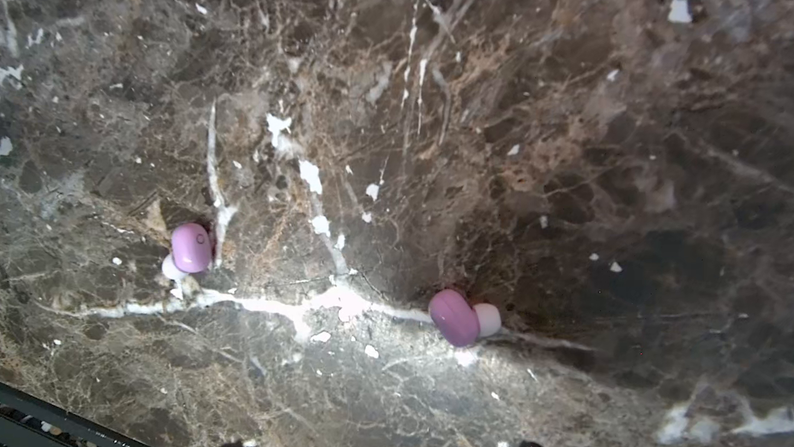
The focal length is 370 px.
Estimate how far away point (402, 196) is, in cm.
15.0
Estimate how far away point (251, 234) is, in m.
0.17
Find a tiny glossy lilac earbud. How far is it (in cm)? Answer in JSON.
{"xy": [193, 253], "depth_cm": 16.8}
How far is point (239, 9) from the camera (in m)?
0.16
